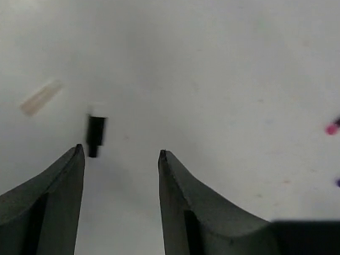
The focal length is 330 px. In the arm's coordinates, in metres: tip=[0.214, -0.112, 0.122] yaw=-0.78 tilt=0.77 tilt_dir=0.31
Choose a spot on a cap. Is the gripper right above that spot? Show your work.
Cap: pixel (95, 134)
Going straight down, the gripper lands at: (65, 110)
Gap right in the image ≈ 0.020 m
Gap up in the image ≈ -0.018 m
Image right, in the arm's axes = (cos(yaw), sin(yaw)) = (cos(-0.78), sin(-0.78)) = (0.711, -0.703)
Image up, in the arm's axes = (-sin(yaw), cos(yaw)) = (0.703, 0.711)
Move = gap right × image right + gap up × image up = 0.020 × (0.711, -0.703) + (-0.018) × (0.703, 0.711) = (0.002, -0.027) m
New position = tip + move = (0.214, -0.112) + (0.002, -0.027) = (0.216, -0.139) m
Length of the move = √(0.002² + (-0.027)²) = 0.027 m
Lined up (within 0.02 m)? 0.027 ≥ 0.02, so no
